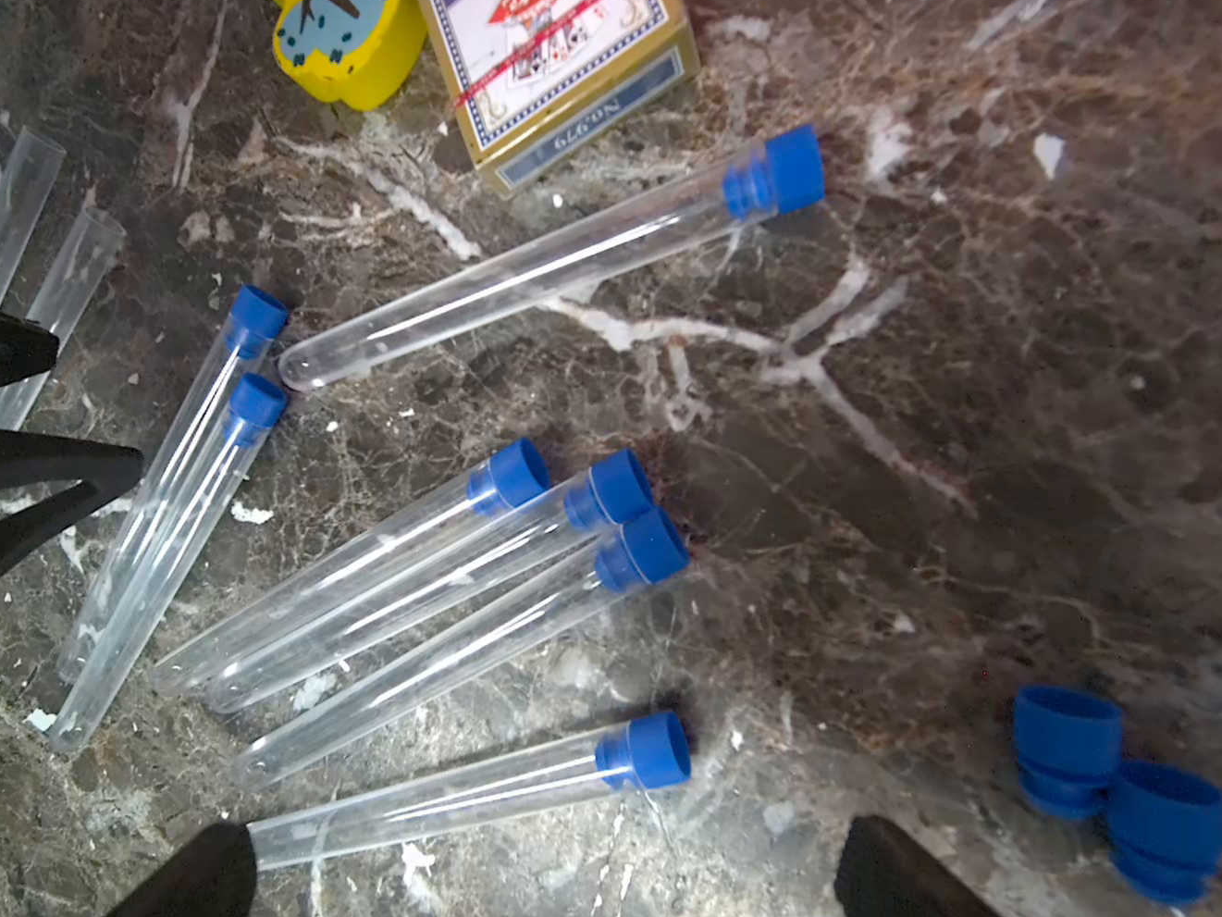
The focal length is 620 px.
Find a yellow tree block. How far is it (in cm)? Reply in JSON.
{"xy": [351, 32], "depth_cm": 18.5}
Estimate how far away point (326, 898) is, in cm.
19.7
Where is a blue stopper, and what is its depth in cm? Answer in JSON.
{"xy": [640, 757], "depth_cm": 14.4}
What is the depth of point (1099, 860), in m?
0.12
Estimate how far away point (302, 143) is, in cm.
21.1
